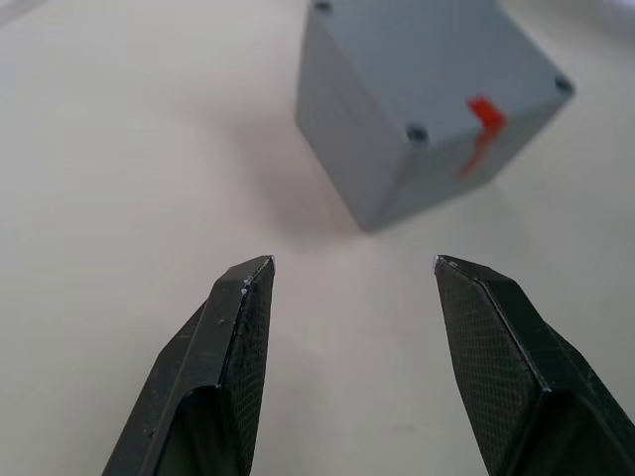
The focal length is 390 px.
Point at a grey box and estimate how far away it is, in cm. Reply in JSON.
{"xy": [422, 93], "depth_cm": 13.3}
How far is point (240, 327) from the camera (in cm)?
6.5
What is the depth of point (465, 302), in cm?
7.9
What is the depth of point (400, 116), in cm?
12.6
